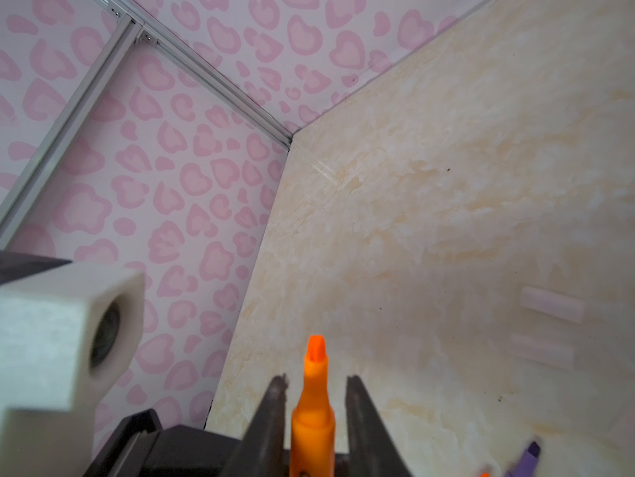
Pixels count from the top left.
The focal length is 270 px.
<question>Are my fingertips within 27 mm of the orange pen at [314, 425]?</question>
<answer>yes</answer>
